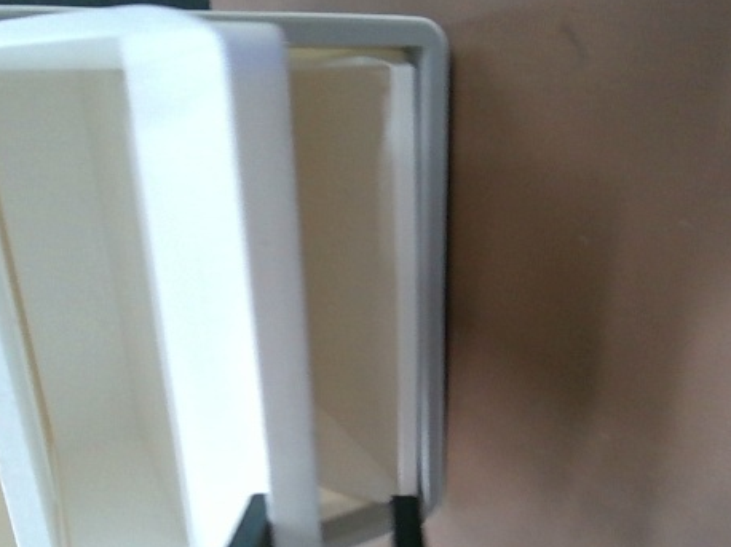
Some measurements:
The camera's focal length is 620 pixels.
Find the difference in distance from the camera, the point at (10, 396) versus the point at (267, 335).
A: 0.08 m
B: 0.02 m
C: 0.15 m
D: 0.04 m
A: 0.08 m

What is the depth value of the point at (195, 498)?
A: 0.74 m
B: 0.24 m
C: 0.35 m
D: 0.50 m
B: 0.24 m

is the point at (644, 329) more distant from the lens than the point at (439, 330)
A: Yes
B: No
B: No

